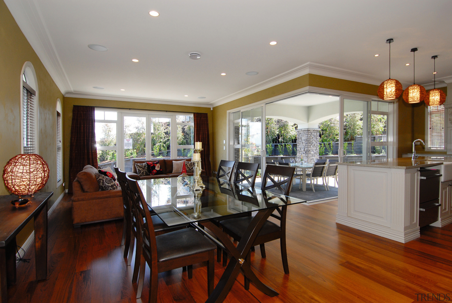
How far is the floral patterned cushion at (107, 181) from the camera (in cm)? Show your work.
Edges: (95, 174), (117, 188)
Physical span ≈ 41.0 cm
Apparent span = √((117 - 95)² + (188 - 174)²) = 26 px
Focal length ≈ 240 px
Distance = focal length · physical span / apparent span = 240 · 41.0 / 26 = 378.5 cm
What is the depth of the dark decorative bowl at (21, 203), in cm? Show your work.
Edges: (11, 203), (29, 200)
Physical span ≈ 12.5 cm
Apparent span = √((29 - 11)² + (203 - 200)²) = 18 px
Distance = focal length · physical span / apparent span = 240 · 12.5 / 18 = 166.7 cm
